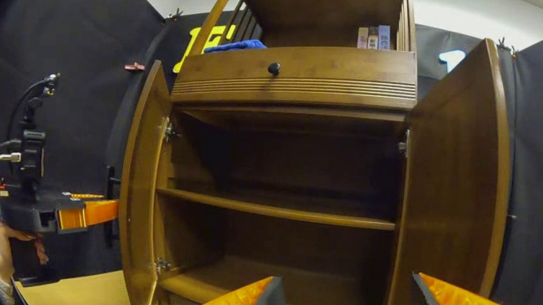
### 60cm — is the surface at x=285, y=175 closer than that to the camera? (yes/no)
No

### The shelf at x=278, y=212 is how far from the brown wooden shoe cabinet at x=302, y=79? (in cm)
30.6cm

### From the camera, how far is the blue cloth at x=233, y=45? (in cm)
65.2cm

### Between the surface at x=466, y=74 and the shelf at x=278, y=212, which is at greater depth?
The shelf at x=278, y=212

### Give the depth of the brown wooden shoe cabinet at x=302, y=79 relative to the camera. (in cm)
51.4cm

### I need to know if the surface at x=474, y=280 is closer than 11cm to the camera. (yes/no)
No

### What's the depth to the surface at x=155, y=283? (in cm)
53.8cm

